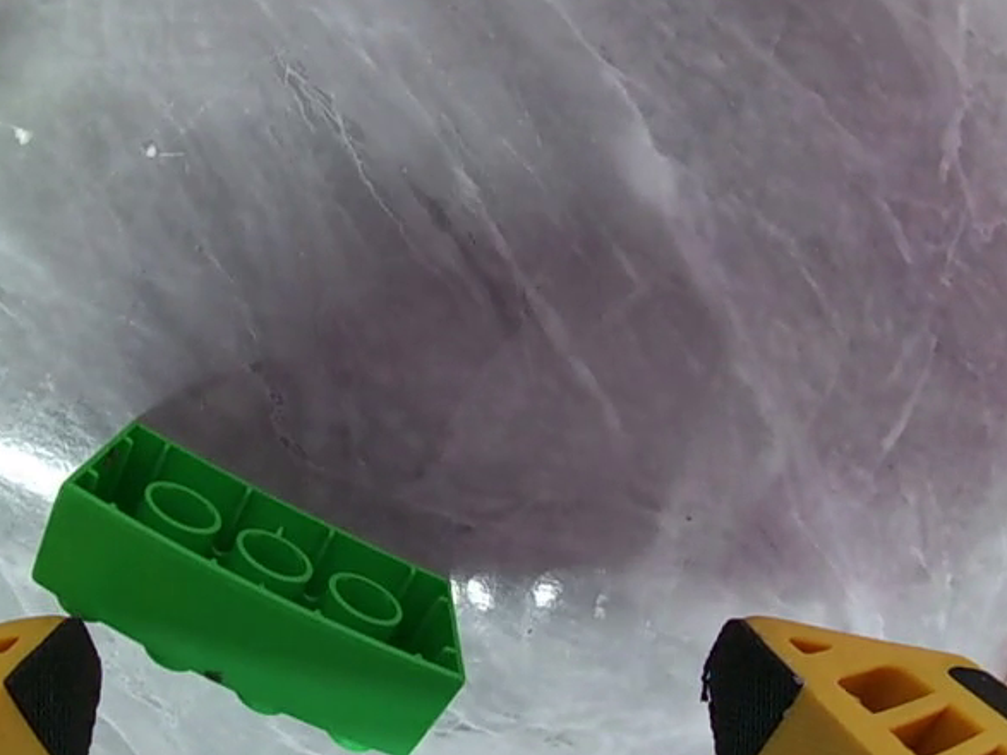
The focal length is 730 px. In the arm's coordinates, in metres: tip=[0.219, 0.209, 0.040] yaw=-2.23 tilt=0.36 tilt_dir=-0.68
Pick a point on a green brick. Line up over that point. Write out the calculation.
Green brick: at (234, 587)
Where the gripper would land: (413, 659)
Gap right in the picture ≈ -0.023 m
Gap up in the picture ≈ 0.012 m
Picture right, in the arm's axes = (cos(yaw), sin(yaw)) = (cos(-2.23), sin(-2.23)) = (-0.612, -0.790)
Picture up, in the arm's axes = (-sin(yaw), cos(yaw)) = (0.790, -0.612)
Move = gap right × picture right + gap up × picture up = -0.023 × (-0.612, -0.790) + 0.012 × (0.790, -0.612) = (0.024, 0.011) m
New position = tip + move = (0.219, 0.209) + (0.024, 0.011) = (0.243, 0.220) m
Length of the move = √(0.024² + 0.011²) = 0.026 m
Already lined up (within 0.02 m)? 0.026 ≥ 0.02, so no
